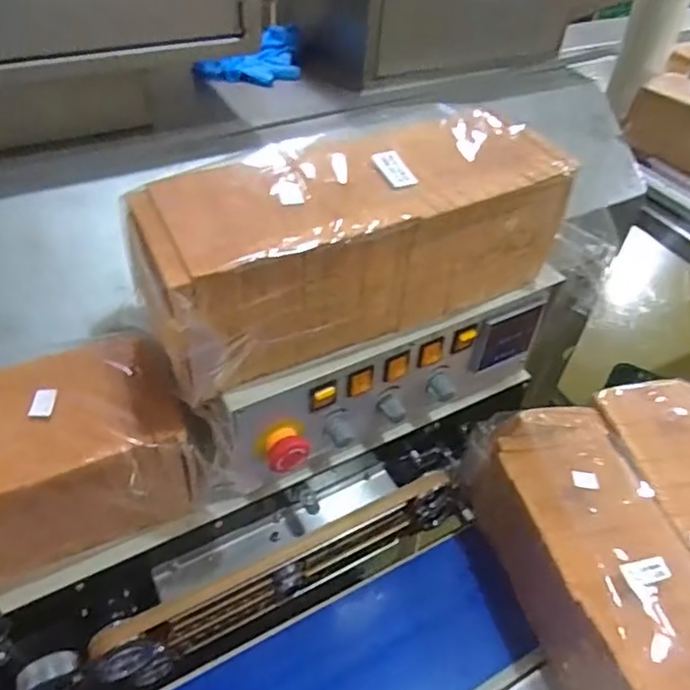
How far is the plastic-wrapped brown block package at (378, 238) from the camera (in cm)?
50.3
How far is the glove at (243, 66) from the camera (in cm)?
79.2
